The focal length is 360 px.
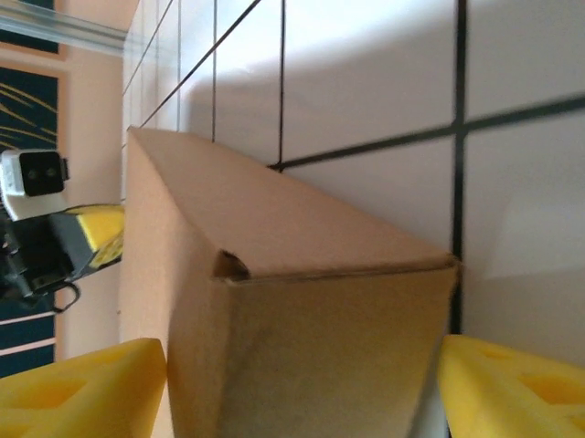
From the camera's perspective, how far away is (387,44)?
0.409 feet

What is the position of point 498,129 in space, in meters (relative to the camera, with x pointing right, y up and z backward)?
(0.053, 0.024, -0.092)

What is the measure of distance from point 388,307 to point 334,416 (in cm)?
3.0

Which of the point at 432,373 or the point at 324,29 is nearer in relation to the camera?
the point at 432,373

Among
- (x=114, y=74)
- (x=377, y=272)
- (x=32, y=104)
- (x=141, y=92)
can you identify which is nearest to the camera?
(x=377, y=272)

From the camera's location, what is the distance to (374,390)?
0.09m

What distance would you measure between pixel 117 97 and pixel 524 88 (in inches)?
31.61

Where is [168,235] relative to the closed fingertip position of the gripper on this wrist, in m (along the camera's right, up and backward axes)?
(-0.039, 0.030, -0.015)

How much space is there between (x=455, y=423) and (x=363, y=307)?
35mm

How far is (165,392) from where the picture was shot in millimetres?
100

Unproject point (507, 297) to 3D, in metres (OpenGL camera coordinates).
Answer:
(0.054, -0.019, -0.090)

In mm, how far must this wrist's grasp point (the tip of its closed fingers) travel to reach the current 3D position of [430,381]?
44

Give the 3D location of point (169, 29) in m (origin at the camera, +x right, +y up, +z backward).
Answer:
(-0.132, 0.208, -0.385)

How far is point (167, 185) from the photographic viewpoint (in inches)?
4.53

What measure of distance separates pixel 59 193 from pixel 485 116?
382 mm

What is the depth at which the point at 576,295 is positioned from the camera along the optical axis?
0.08 metres

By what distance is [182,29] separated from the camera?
0.34 meters

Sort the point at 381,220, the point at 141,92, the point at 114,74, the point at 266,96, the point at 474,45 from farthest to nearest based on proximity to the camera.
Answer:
the point at 114,74 > the point at 141,92 > the point at 266,96 > the point at 381,220 > the point at 474,45

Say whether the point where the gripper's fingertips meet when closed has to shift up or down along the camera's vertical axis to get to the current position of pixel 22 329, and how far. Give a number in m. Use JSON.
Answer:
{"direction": "down", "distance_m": 0.163}

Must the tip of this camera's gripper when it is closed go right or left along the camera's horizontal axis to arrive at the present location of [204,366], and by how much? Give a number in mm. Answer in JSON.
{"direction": "left", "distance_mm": 20}

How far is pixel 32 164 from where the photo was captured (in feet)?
1.07

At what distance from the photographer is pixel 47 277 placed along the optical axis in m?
0.33

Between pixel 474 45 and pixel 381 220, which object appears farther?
pixel 381 220

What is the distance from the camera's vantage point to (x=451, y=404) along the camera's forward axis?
83 mm

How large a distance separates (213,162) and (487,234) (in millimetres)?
121

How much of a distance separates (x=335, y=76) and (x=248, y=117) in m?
0.08

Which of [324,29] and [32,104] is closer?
[324,29]
